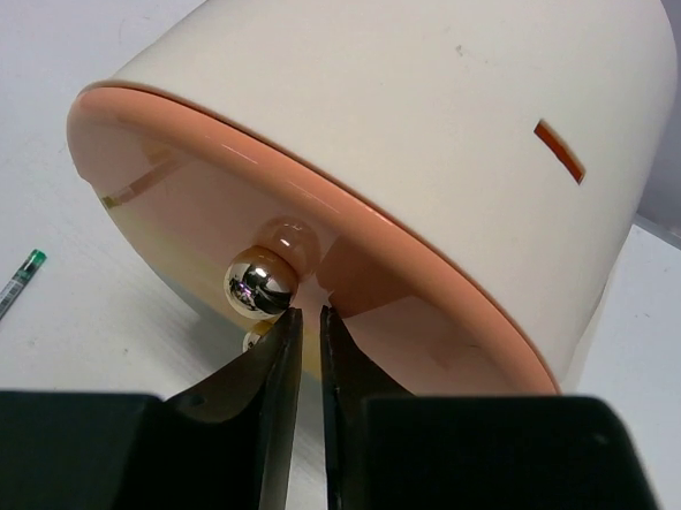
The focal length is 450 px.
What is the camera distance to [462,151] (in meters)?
0.119

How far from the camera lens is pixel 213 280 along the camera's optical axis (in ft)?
0.667

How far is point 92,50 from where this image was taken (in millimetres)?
467

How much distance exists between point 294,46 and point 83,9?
0.502 m

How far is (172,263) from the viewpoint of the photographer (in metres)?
0.217

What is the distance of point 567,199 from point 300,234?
78 mm

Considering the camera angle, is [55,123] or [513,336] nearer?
[513,336]

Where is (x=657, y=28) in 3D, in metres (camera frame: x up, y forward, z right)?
(0.087, 0.178, 0.122)

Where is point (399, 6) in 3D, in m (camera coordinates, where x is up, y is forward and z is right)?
(0.075, 0.138, 0.018)

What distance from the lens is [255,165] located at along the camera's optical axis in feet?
0.357

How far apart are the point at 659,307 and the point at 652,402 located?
8.4 centimetres

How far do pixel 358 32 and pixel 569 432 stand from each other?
126mm

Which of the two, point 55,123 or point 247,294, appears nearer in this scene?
point 247,294

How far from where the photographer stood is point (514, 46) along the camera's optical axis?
0.139 m

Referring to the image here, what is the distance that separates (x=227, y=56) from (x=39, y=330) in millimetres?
308

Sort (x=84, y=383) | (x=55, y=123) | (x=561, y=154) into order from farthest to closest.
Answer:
(x=55, y=123) > (x=84, y=383) > (x=561, y=154)

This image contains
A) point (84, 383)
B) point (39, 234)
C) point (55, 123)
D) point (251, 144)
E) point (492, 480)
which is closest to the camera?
point (492, 480)

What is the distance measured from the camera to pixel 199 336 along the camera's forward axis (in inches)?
13.40

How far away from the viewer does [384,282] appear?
0.379 feet

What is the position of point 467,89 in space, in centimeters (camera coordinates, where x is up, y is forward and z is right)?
(4.6, 12.8, 3.5)

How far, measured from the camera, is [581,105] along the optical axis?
144 millimetres

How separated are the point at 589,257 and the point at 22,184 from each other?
0.438 meters

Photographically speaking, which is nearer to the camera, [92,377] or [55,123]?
[92,377]
